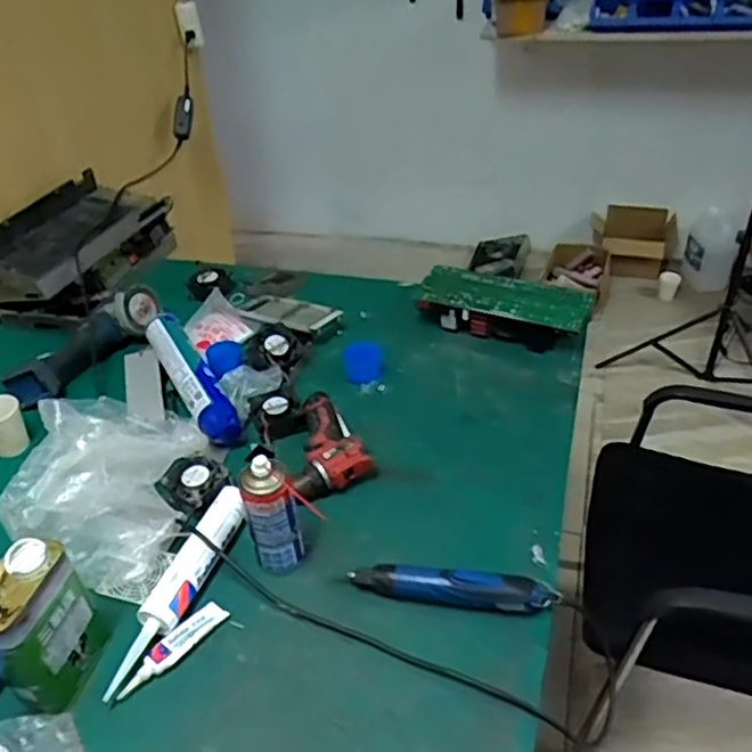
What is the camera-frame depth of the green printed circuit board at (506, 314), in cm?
135.5
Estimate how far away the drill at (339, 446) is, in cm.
111.0
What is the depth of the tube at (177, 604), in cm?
92.3
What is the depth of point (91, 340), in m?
1.269
